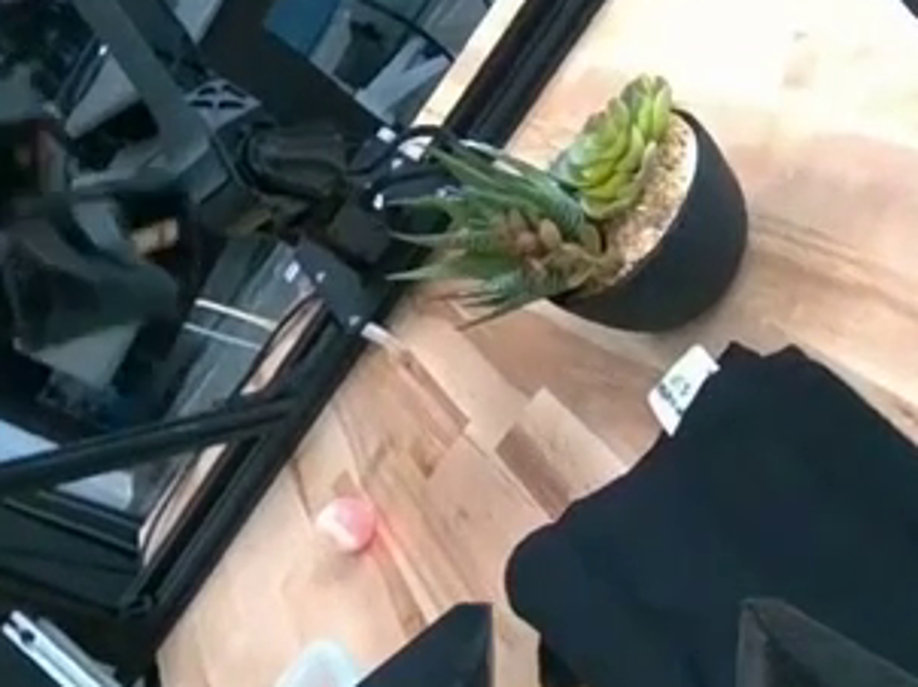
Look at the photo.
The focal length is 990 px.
how long is the succulent located at (609, 156)
Answer: About 6.2 cm.
the succulent located at (609, 156) vs the black cloth located at (782, 503), which is further away
Answer: Looks like the succulent.
